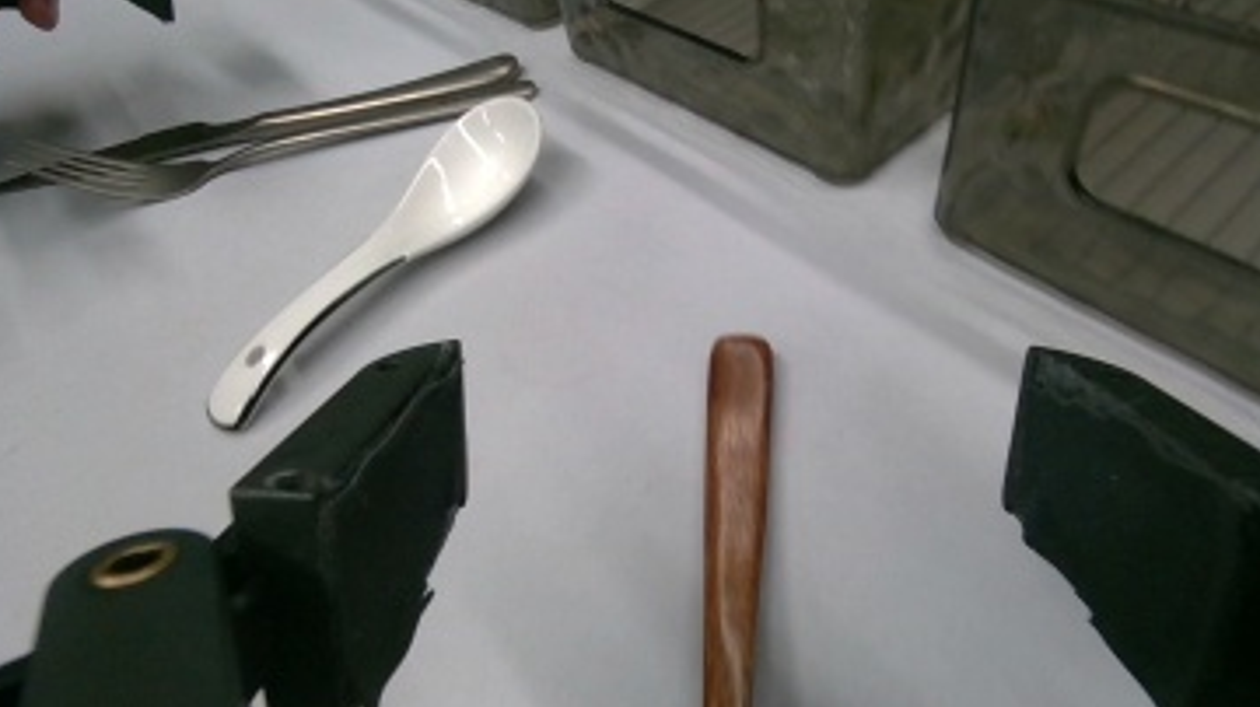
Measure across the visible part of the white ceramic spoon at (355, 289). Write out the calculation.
True size ≈ 13.1 cm
Endpoints: (219, 426), (533, 111)
Apparent size = √((533 − 219)² + (426 − 111)²) = 445 px
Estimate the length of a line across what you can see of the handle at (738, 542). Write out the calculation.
True size ≈ 1.2 cm
Endpoints: (704, 541), (760, 543)
Apparent size = √((760 − 704)² + (543 − 541)²) = 56 px
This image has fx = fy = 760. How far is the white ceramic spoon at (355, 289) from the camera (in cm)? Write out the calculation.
Distance = focal length × true size / apparent size = 760 × 13.1 / 445 = 22.4 cm
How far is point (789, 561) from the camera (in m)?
0.158
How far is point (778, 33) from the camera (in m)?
0.216
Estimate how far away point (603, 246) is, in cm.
23.2
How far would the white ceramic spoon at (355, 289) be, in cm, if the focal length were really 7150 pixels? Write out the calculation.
Distance = focal length × true size / apparent size = 7150 × 13.1 / 445 = 210.5 cm
